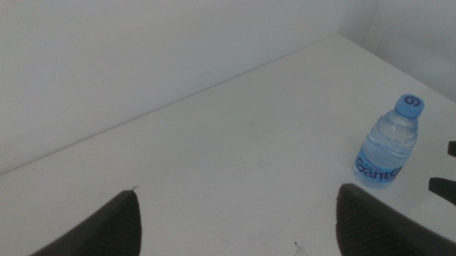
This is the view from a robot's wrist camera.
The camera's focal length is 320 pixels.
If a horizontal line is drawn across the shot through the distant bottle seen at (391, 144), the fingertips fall below it.
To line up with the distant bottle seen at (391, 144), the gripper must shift right.
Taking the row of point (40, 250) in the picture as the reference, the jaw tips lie above it.
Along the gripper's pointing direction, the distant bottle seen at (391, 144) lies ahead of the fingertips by 30.0 cm.
